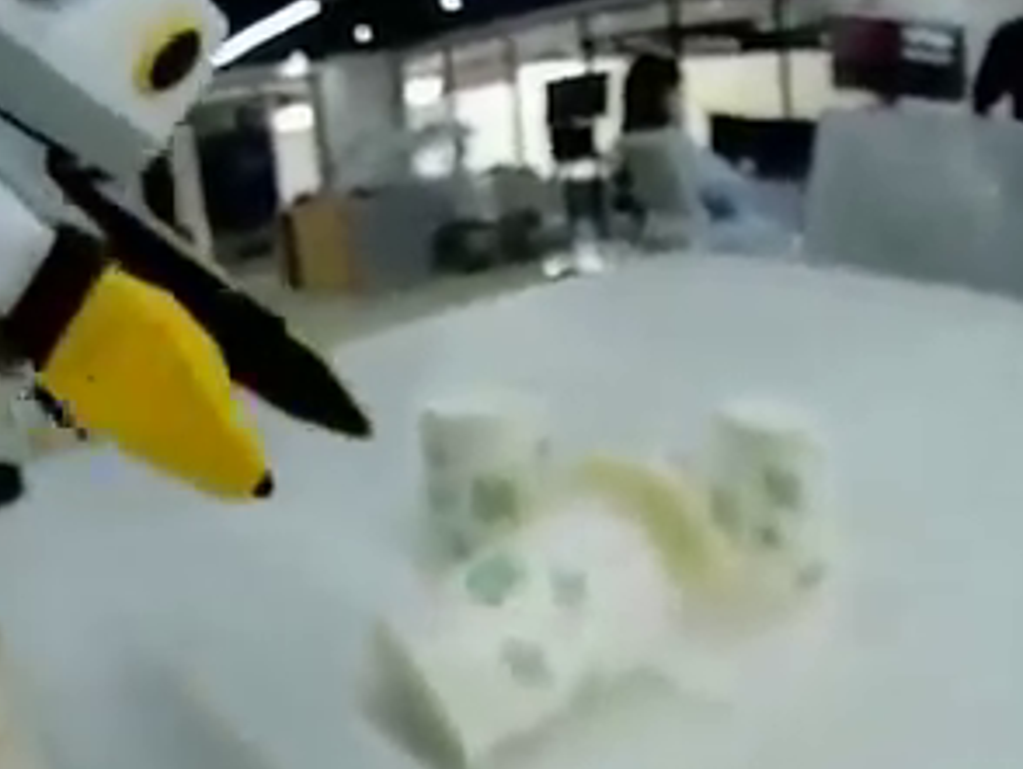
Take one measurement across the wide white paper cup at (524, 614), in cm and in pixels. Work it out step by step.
Real size ~ 5.2 cm
Opposite edges: (484, 553), (577, 696)
Size in pixels = sqrt((577 - 484)**2 + (696 - 553)**2) = 171 px
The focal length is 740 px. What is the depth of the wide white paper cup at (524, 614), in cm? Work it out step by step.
Distance = focal length * real size / size in pixels = 740 * 5.2 / 171 = 22.5 cm
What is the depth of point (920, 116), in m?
0.84
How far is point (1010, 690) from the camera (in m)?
0.22
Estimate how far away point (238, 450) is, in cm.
11.9
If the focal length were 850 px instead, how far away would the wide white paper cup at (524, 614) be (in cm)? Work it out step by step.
Distance = focal length * real size / size in pixels = 850 * 5.2 / 171 = 25.8 cm
